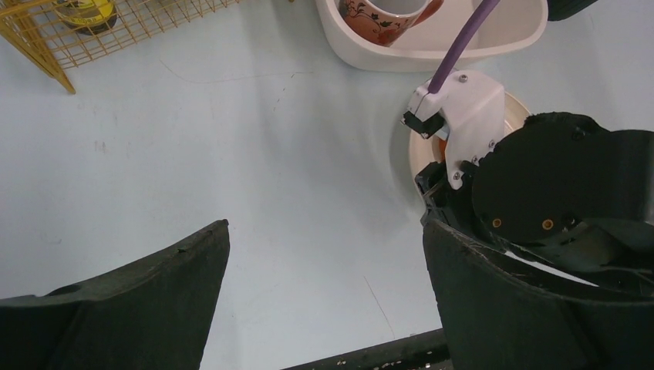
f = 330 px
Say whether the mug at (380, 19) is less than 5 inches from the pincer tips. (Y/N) N
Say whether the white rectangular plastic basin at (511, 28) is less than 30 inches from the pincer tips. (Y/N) Y
